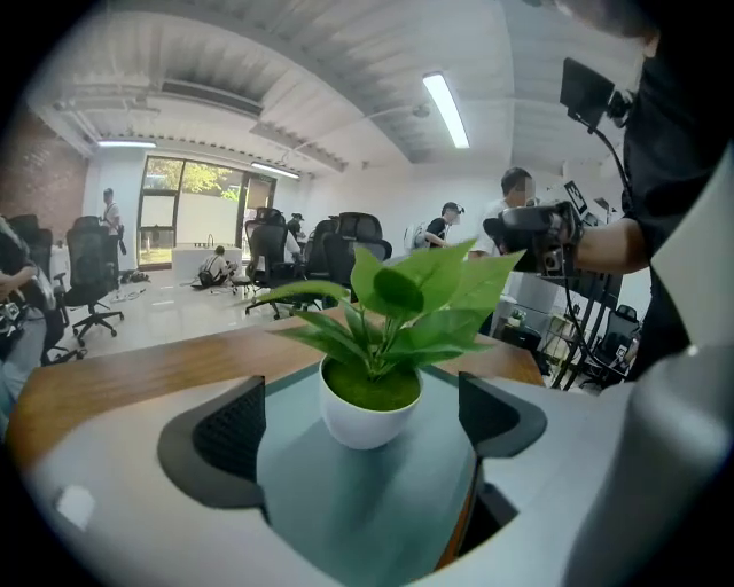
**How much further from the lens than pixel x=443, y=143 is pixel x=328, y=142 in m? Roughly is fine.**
About 0.6 m.

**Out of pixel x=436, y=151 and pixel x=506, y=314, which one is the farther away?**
Pixel x=436, y=151, it's more distant.

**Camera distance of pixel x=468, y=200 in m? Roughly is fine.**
Roughly 2.3 m.

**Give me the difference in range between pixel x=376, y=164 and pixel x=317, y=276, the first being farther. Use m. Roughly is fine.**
1.8 m farther.

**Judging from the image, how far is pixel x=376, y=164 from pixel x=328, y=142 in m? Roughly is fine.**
Close to 1.1 m.

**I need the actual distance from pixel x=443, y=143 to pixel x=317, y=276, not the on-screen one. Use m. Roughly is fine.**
approx 2.9 m

